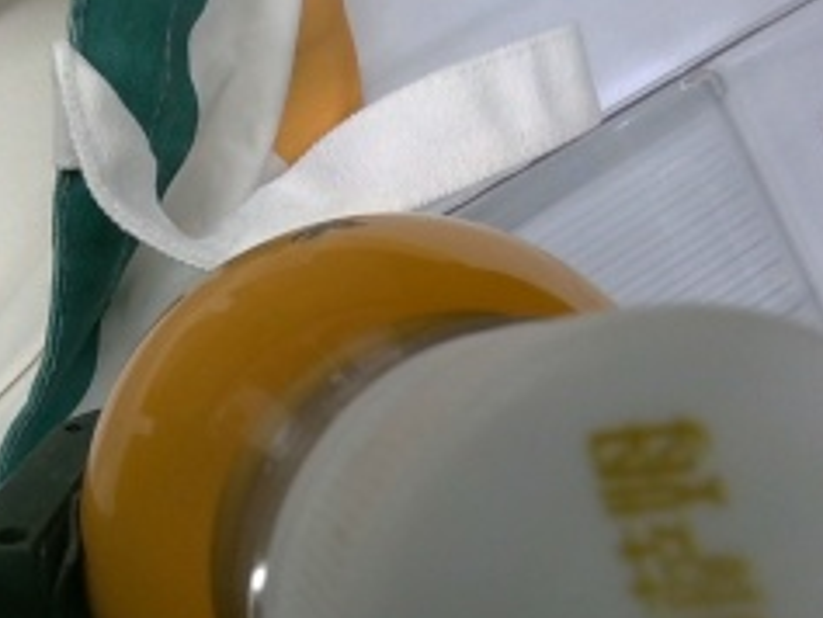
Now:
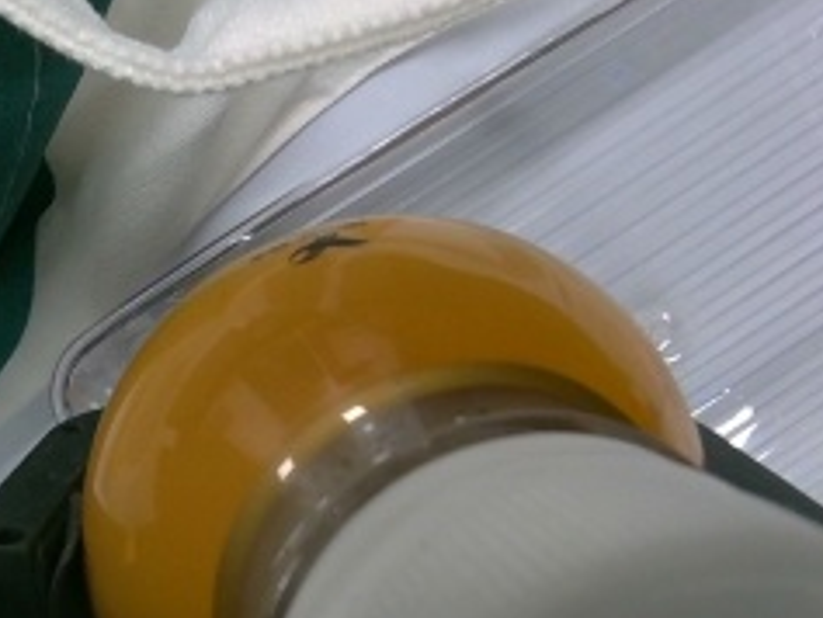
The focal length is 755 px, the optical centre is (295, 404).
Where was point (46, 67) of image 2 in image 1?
[129, 235]
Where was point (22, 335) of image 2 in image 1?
[87, 392]
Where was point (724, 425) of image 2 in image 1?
hidden
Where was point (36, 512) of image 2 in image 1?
on the gripper
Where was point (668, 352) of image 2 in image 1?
hidden
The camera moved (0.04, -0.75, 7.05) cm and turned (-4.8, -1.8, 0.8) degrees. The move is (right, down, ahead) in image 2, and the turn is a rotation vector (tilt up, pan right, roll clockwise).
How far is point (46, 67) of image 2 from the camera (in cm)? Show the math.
Same point in image 1: (129, 235)
Lens distortion: small
Corrected for the turn = (129, 235) rotated by (4.8, 1.8, -0.8) degrees = (147, 171)
Shift in y = 171 − 67 = 104 px
Pixels from centre = 171 − 404 = -233 px
Depth = (focal length × move down − pixels from centre × move ahead) ÷ shift = (755 × (-0.75) − (-233) × 7.05) ÷ 104 = (-566.25 − (-1642.65)) ÷ 104 = 1076.4 ÷ 104 = 10.4 cm
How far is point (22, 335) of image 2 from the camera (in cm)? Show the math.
Same point in image 1: (87, 392)
Lens distortion: small
Corrected for the turn = (87, 392) rotated by (4.8, 1.8, -0.8) degrees = (111, 332)
Shift in x = 111 − 22 = 89 px
Pixels from centre = 111 − 295 = -184 px
Depth = (focal length × move right − pixels from centre × move ahead) ÷ shift = (755 × 0.04 − (-184) × 7.05) ÷ 89 = (30.2 − (-1297.2)) ÷ 89 = 1327.4 ÷ 89 = 14.9 cm
